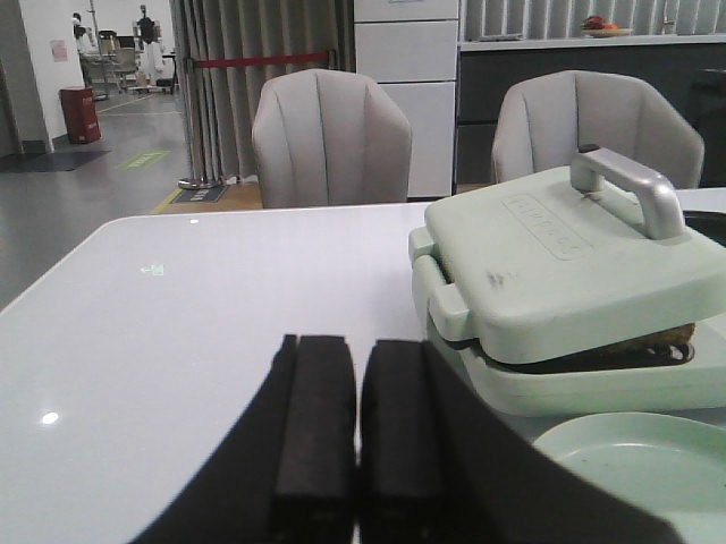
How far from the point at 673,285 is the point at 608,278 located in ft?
0.12

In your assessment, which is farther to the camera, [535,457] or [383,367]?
[383,367]

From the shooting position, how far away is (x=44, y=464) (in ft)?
1.24

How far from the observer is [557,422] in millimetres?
381

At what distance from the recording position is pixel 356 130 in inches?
68.16

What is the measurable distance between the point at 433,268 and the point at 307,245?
310mm

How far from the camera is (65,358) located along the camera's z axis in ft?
1.64

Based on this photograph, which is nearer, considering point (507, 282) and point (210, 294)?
point (507, 282)

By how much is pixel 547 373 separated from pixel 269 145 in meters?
1.35

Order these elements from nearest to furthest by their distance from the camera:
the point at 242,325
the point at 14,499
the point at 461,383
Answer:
1. the point at 461,383
2. the point at 14,499
3. the point at 242,325

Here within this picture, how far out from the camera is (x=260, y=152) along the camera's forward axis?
1586 mm

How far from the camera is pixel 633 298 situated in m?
0.34

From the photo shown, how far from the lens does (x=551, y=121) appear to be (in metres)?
1.36

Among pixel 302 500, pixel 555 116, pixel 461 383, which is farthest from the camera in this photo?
pixel 555 116

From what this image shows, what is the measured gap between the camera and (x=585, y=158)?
1.501 feet

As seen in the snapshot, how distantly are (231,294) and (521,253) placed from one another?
33.3cm

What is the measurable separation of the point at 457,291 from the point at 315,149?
1384 millimetres

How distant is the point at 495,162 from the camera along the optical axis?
1288mm

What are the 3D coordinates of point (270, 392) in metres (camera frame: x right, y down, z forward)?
(-0.016, 0.024, 0.093)

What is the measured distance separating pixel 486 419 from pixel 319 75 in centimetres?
177.3

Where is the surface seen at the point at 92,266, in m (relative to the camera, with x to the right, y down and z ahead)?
(-0.337, 0.025, 0.696)

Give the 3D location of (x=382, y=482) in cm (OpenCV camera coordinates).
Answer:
(0.3, 3.2, 7.7)

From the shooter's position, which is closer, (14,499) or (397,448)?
(397,448)
